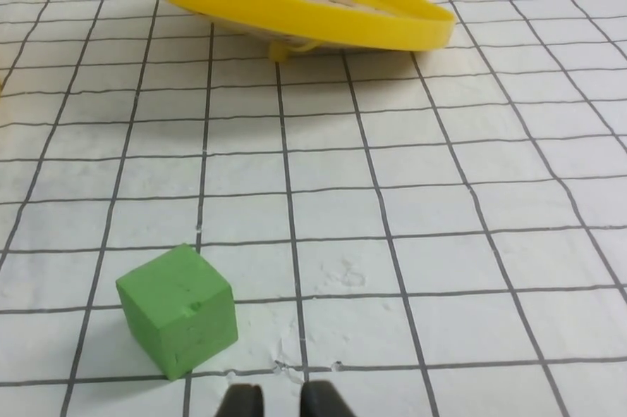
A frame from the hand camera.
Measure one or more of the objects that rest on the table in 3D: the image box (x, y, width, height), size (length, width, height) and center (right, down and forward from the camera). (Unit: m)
- green cube: [116, 244, 122, 136]; [0.036, 0.034, 0.036]; [-0.055, 0.045, 0.255] m

